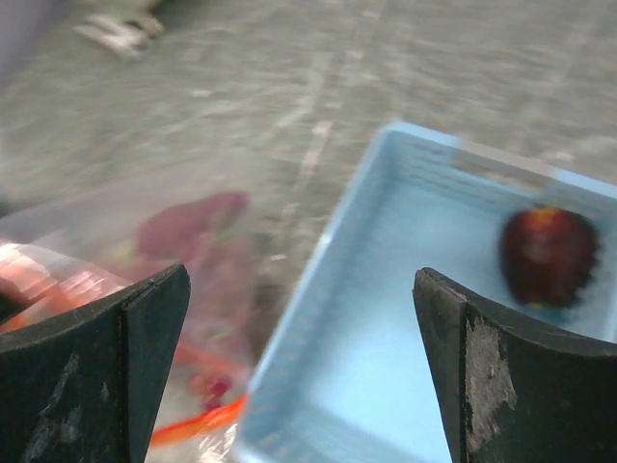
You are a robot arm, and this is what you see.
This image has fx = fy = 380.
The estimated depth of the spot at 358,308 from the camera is 36.1 cm.
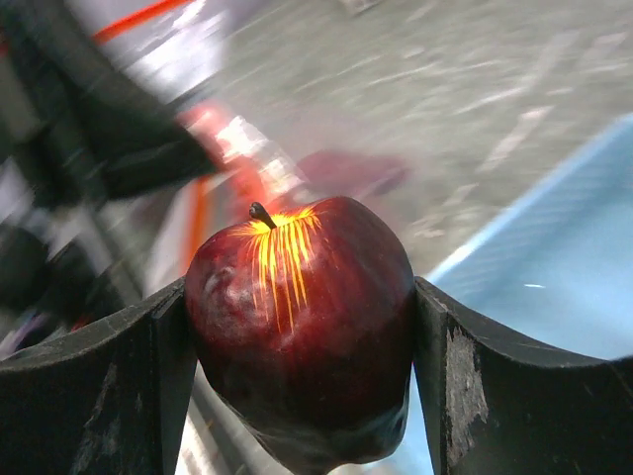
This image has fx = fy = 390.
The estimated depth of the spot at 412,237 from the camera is 36.9 cm.
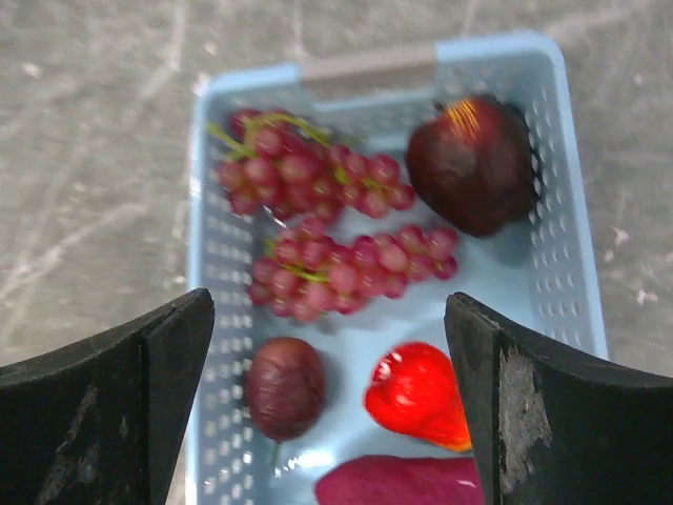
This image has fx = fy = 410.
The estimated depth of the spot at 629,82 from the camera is 29.1 cm.
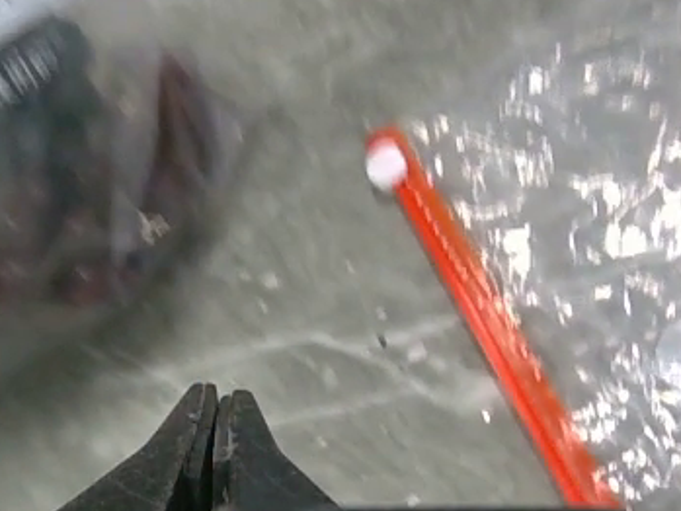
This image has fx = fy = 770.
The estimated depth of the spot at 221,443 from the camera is 10.6 cm.
